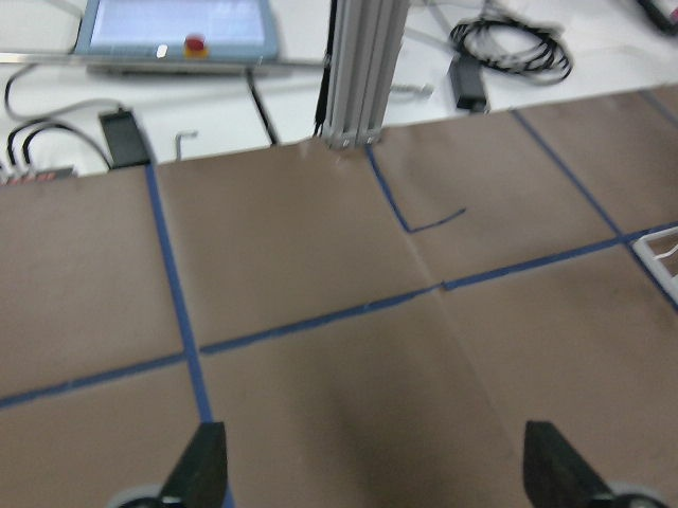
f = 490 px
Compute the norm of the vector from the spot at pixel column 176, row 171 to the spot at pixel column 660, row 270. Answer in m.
0.532
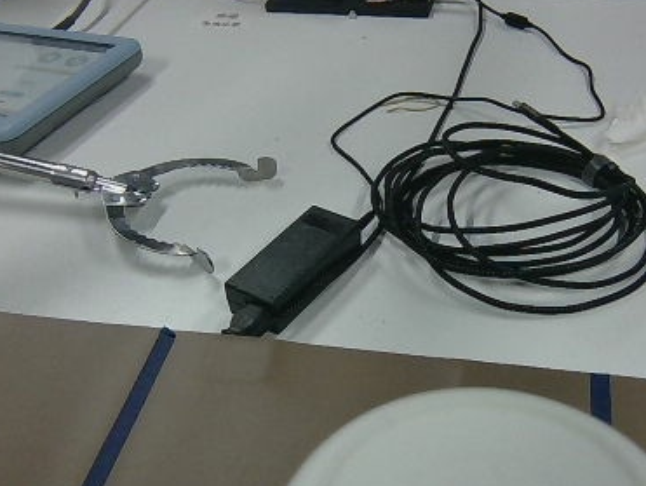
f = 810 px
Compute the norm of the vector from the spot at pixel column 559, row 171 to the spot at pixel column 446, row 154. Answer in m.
0.099
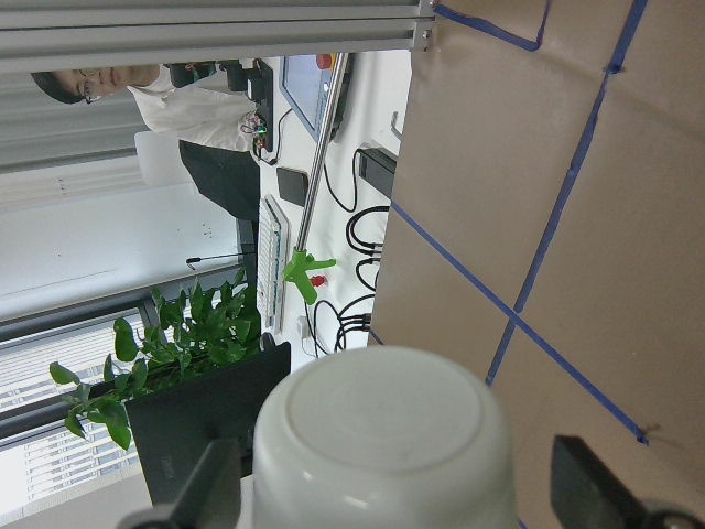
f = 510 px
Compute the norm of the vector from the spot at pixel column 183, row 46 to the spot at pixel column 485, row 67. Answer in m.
0.272
